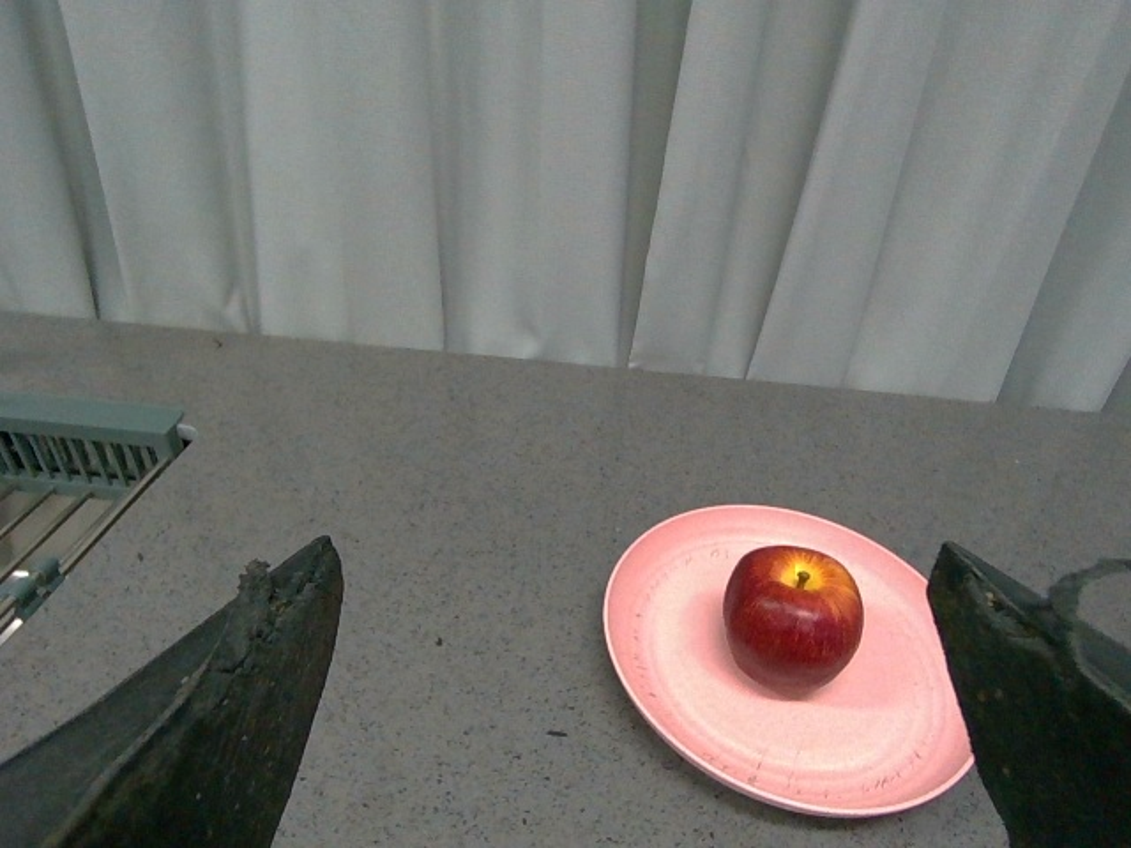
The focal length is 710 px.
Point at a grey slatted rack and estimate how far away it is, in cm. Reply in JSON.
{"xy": [69, 467], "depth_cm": 66.0}
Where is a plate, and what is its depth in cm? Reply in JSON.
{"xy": [683, 663], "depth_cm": 43.3}
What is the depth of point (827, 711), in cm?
41.1
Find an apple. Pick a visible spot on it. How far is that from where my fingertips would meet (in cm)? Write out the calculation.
Where the fingertips would meet: at (636, 562), depth ≈ 10.2 cm
Apple: at (796, 615), depth ≈ 38.2 cm
Forward = object depth - fingertip depth = 38.2 - 10.2 = 28.0 cm
Right of the fingertips ≈ 11.5 cm
Down from the fingertips ≈ 8.0 cm
Distance = sqrt(forward^2 + right^2 + down^2) = sqrt(28.0^2 + 11.5^2 + 8.0^2) = 31.3 cm
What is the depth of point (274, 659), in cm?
7.9
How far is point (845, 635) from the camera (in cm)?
38.1
